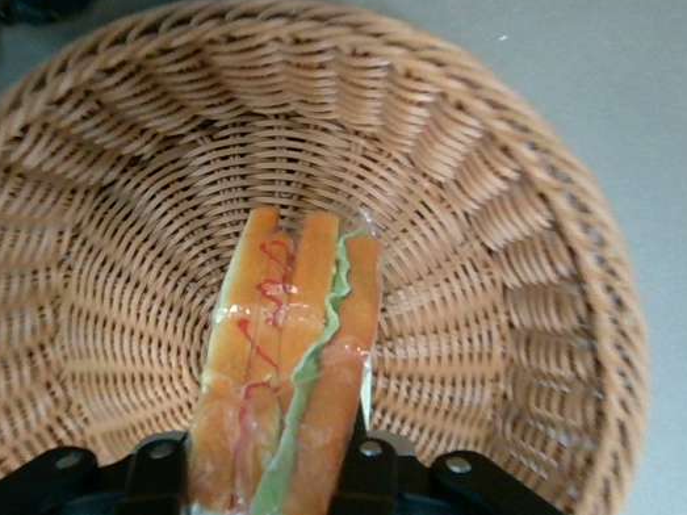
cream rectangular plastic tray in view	no
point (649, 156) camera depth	22.5 cm
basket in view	yes
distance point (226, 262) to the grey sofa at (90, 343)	no grey sofa in this image
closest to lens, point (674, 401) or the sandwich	the sandwich
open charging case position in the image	no open charging case in view
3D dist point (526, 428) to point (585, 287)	7.4 cm
